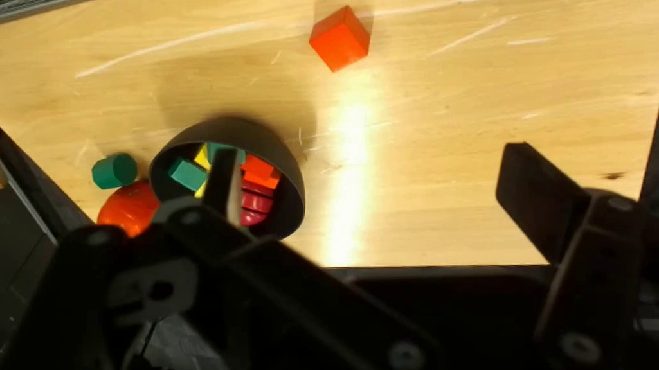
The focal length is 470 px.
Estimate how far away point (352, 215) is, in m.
0.581
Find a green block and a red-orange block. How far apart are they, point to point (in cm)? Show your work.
Green block: at (114, 170), depth ≈ 57.4 cm
Red-orange block: at (339, 40), depth ≈ 38.9 cm
Difference across the image ≈ 28.6 cm
Depth difference = 57.4 − 38.9 = 18.5 cm
Distance = √(difference across the image² + depth difference²) = √(28.6² + 18.5²) = 34.1 cm
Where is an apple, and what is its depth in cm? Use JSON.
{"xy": [128, 205], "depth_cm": 59.2}
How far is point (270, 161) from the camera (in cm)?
46.6
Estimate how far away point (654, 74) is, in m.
0.380
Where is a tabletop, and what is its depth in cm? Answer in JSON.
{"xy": [476, 83], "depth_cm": 42.1}
